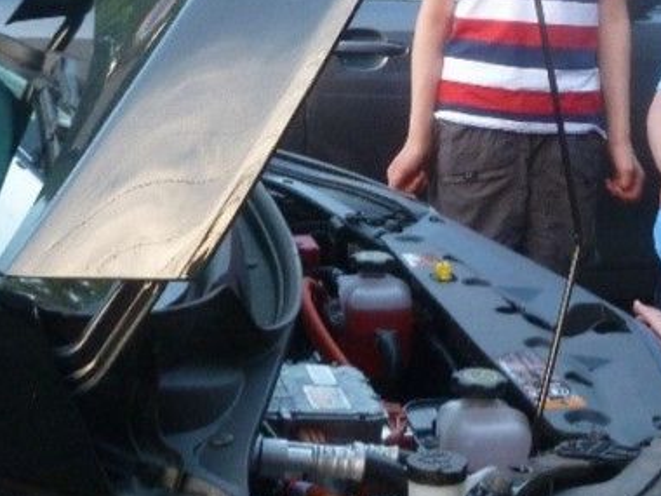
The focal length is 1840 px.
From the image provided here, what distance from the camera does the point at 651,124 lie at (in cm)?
355

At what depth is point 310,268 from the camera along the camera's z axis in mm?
3047

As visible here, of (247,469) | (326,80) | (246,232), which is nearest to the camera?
(247,469)

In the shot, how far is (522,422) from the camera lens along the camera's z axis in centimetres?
228

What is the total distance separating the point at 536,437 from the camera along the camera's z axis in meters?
2.34

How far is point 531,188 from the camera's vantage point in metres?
3.92

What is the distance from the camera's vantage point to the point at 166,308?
80.2 inches

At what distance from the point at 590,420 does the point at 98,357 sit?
2.69 feet

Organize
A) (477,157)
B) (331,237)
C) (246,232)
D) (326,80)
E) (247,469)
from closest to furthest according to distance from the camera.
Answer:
(247,469), (246,232), (331,237), (477,157), (326,80)

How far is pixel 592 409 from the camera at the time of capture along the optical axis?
2.40 m

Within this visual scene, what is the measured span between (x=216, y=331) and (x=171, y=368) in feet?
0.43

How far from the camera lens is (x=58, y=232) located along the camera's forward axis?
5.36ft

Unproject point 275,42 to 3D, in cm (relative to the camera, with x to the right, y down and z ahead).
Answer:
(-5, -19, 168)

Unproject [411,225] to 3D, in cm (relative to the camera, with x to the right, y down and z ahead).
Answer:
(14, -4, 325)

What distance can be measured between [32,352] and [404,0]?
348 cm

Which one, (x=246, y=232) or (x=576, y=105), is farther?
(x=576, y=105)

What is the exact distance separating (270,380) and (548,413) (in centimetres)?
40

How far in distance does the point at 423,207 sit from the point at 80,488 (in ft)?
5.58

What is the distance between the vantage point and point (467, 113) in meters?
3.91

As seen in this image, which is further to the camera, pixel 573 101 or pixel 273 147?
pixel 573 101

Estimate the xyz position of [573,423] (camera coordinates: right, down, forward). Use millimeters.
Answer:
(310, 225, 2347)

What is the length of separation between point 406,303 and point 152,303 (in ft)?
3.55
